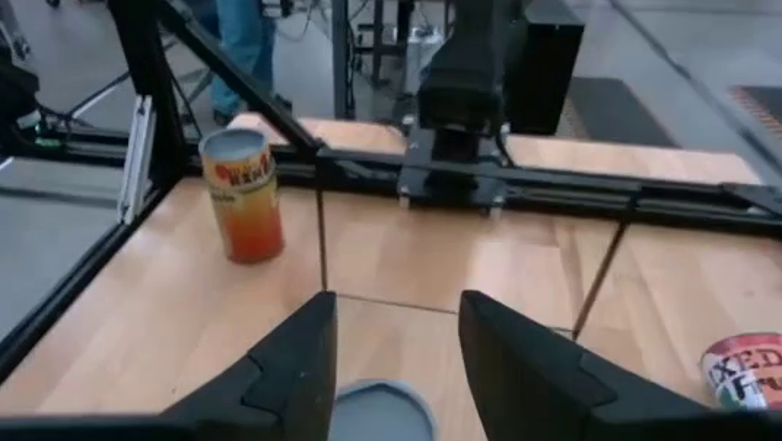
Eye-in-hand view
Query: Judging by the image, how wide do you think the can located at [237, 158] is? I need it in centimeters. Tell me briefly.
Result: Width-wise, the can located at [237, 158] comes in at 6.1 centimeters.
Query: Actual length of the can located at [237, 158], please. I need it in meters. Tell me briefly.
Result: At full length, the can located at [237, 158] measures close to 0.134 meters.
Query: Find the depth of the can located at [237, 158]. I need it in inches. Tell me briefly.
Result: The distance between the lens and the can located at [237, 158] is 16.4 inches.
